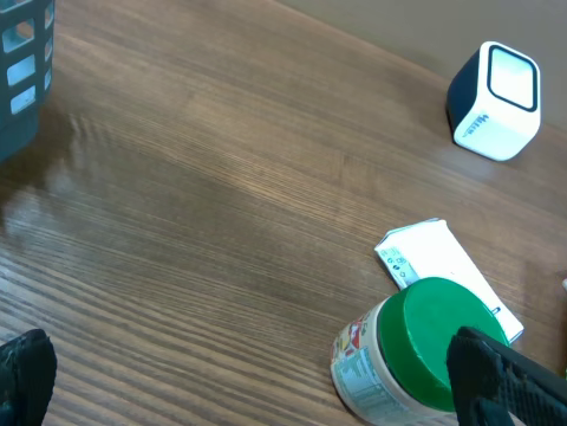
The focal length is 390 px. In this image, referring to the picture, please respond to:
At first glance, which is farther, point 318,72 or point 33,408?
point 318,72

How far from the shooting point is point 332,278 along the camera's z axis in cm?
30.4

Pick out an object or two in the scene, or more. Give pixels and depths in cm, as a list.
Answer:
- green-lidded jar (430,348): 19.5 cm

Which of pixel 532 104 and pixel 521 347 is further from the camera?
pixel 532 104

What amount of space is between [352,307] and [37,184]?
0.246 m

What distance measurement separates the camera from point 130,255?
0.252 metres

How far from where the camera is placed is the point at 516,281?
0.386m

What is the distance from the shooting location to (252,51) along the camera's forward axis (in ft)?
1.498

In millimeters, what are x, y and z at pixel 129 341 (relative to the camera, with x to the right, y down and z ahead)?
(-92, 76, 220)

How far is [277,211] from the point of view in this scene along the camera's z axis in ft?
1.061

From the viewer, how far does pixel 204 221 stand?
11.44 inches

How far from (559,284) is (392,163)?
0.672 feet

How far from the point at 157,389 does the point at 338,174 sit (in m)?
0.252

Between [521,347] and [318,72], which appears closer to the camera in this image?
[521,347]

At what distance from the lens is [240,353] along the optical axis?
24.3 centimetres

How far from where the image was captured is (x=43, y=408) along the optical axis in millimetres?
85

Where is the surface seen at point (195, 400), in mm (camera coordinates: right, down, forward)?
(-51, 108, 216)

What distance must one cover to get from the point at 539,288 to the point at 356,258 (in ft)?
0.670
